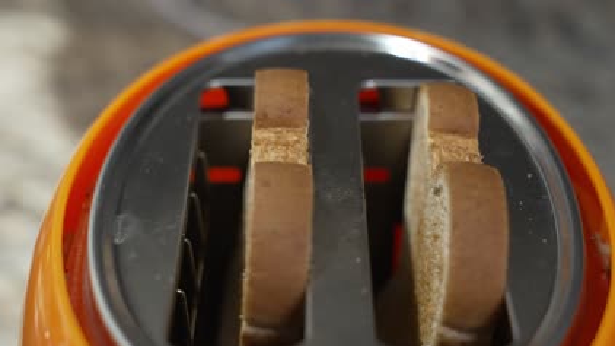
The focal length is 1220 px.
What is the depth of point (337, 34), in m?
0.472
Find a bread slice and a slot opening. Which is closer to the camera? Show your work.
Bread slice: at (277, 212), depth ~ 38.5 cm
Slot opening: at (216, 222), depth ~ 48.3 cm
Comparison: 38.5 < 48.3
Closer to the camera: bread slice
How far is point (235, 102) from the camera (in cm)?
46.5
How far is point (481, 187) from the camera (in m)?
0.391
